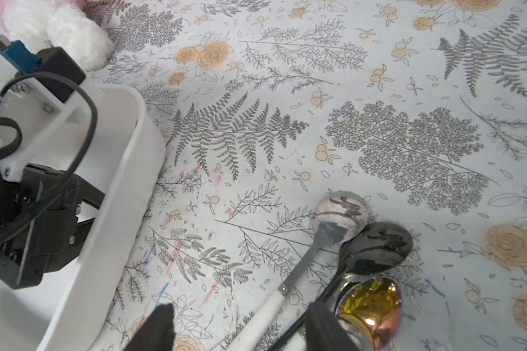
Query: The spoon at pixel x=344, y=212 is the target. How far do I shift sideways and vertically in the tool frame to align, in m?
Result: 0.084 to the right; 0.044 down
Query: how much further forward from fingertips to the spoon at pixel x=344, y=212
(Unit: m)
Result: 0.121
